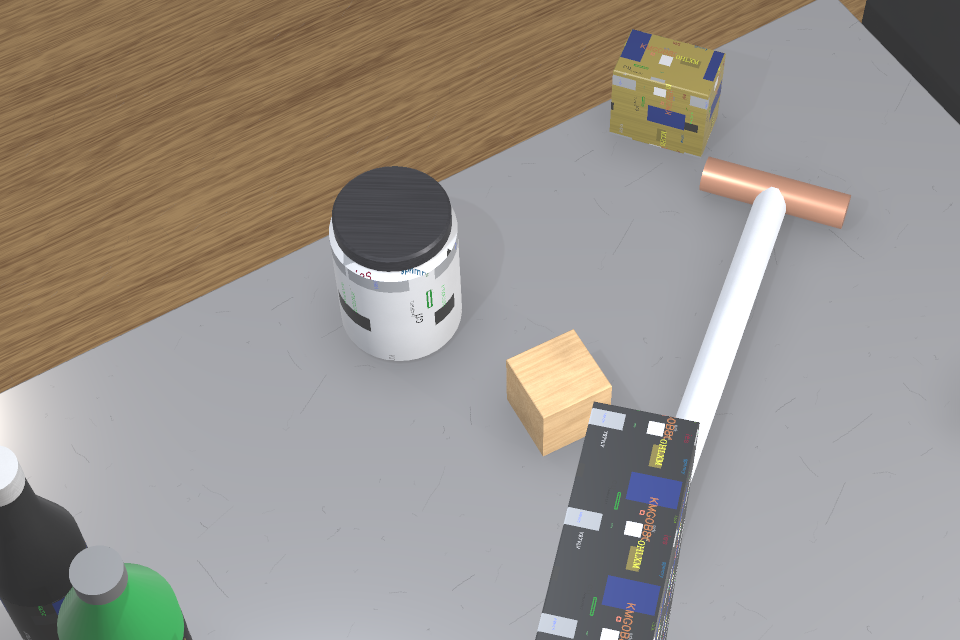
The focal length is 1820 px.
> how about the block @ column 556, row 390, is it farther than 200 centimeters from the camera
Yes or no?
no
> What is the distance between the box @ column 666, row 93 and the hammer @ column 747, row 271, measured point to point?
about 15 centimeters
> Give the depth of the jar @ column 396, row 263 relative to the camera.
about 121 centimeters
> Quick one: depth of the box @ column 666, row 93?
about 136 centimeters
> Depth estimate for point column 489, row 623, please.
about 120 centimeters
